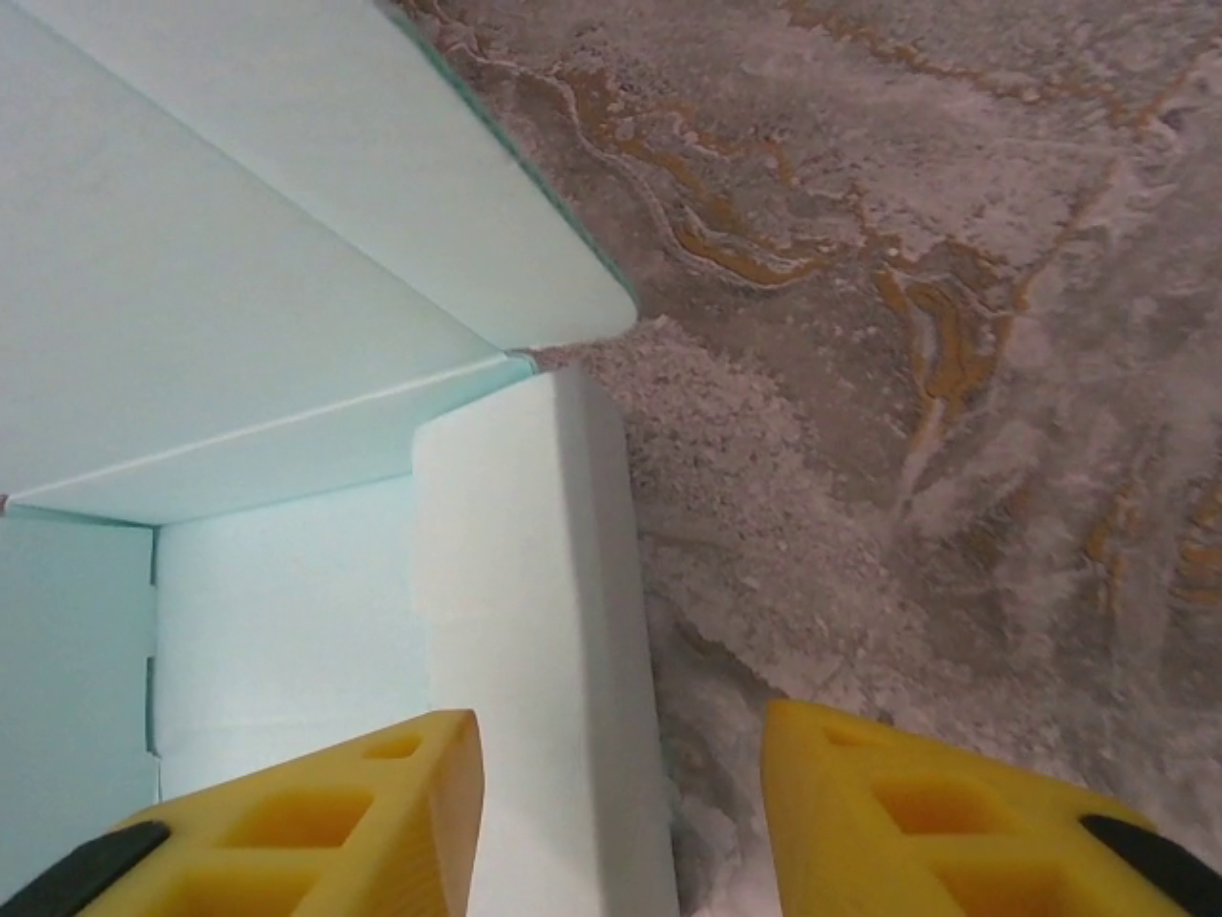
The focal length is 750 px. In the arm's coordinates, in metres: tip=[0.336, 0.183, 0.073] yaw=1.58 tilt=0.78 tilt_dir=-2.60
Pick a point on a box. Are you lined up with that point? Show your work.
Box: at (312, 516)
Going straight down, the gripper lands at: (753, 698)
Gap right in the picture ≈ -0.110 m
Gap up in the picture ≈ 0.042 m
Picture right, in the arm's axes = (cos(yaw), sin(yaw)) = (cos(1.58), sin(1.58)) = (-0.009, 1.000)
Picture up, in the arm's axes = (-sin(yaw), cos(yaw)) = (-1.000, -0.009)
Move = gap right · picture right + gap up · picture up = -0.110 · (-0.009, 1.000) + 0.042 · (-1.000, -0.009) = (-0.041, -0.110) m
New position = tip + move = (0.336, 0.183) + (-0.041, -0.110) = (0.295, 0.073) m
Length of the move = √((-0.041)² + (-0.110)²) = 0.117 m
Lined up (within 0.02 m)? 0.117 ≥ 0.02, so no
